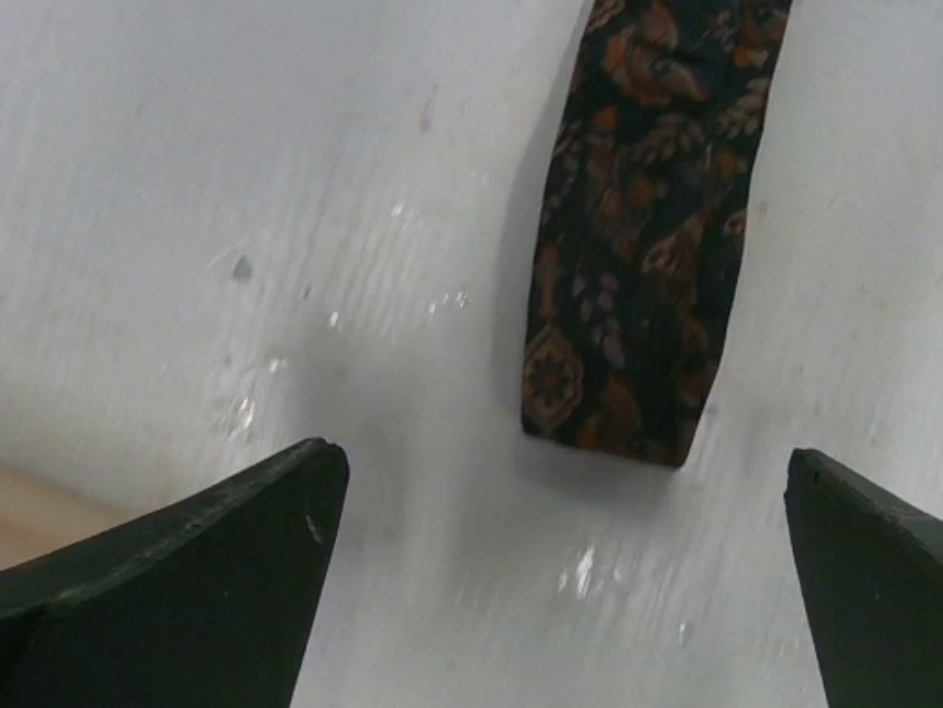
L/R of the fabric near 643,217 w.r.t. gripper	Right.
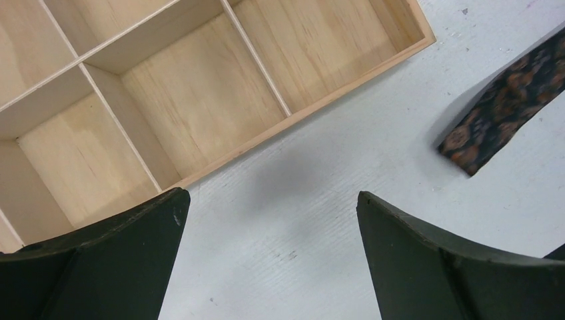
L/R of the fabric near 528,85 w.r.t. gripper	Right.
